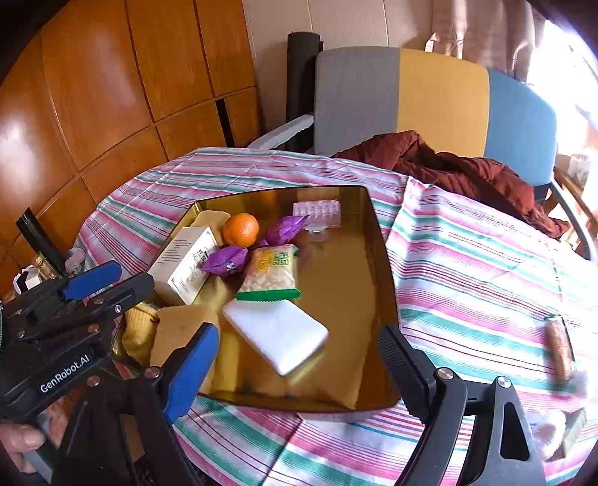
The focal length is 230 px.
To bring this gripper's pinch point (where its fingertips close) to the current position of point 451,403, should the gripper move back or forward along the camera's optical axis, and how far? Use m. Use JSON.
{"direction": "back", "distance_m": 0.077}

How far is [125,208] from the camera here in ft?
1.696

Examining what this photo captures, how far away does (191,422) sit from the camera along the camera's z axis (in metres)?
0.165

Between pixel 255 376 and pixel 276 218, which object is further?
pixel 276 218

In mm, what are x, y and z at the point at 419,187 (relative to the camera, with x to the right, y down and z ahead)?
(241, -148, 393)

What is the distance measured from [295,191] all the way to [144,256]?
28.9 cm

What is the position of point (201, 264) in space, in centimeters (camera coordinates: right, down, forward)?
(-12.1, 0.3, 27.1)

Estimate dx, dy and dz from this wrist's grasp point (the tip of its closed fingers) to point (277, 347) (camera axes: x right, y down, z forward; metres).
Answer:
(-0.018, 0.035, 0.054)

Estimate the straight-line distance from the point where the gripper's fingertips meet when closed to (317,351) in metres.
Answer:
0.097

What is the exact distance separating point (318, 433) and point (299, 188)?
11.82 inches

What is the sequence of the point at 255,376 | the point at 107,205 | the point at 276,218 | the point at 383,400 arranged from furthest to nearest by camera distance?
the point at 107,205
the point at 276,218
the point at 255,376
the point at 383,400

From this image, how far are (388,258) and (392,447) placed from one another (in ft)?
0.573

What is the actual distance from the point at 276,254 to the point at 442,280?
8.11 inches

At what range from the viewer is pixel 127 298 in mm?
109

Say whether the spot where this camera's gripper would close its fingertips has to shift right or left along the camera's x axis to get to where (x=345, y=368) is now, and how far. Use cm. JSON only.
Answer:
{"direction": "right", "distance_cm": 4.4}

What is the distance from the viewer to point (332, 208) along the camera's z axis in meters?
0.300

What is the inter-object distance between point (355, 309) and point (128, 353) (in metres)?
0.252

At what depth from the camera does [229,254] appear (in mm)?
256

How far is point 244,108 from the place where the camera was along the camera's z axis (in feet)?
3.627

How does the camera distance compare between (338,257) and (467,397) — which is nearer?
(467,397)

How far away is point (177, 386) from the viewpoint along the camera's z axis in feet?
0.221

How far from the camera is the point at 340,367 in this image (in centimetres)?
19.6

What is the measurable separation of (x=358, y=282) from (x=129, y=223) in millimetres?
530

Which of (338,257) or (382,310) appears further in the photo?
(338,257)

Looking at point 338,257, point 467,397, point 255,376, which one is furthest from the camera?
point 338,257

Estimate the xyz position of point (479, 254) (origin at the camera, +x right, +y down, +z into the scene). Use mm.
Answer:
(267, -11, 261)

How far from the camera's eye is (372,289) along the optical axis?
248 millimetres
